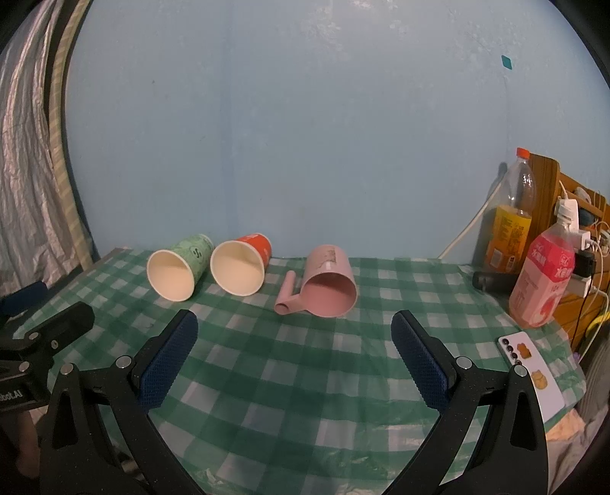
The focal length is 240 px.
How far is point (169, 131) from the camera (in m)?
0.378
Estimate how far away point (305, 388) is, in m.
0.211
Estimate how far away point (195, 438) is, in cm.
14.7
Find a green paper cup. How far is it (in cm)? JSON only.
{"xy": [175, 270], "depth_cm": 37.1}
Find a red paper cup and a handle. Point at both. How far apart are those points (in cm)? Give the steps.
Red paper cup: at (240, 269), depth ≈ 39.4 cm
Handle: at (287, 293), depth ≈ 33.0 cm
Gap across the image ≈ 8.7 cm
Depth gap = 39.4 - 33.0 = 6.4 cm
Total distance = sqrt(gap across the image^2 + depth gap^2) = sqrt(8.7^2 + 6.4^2) = 10.8 cm
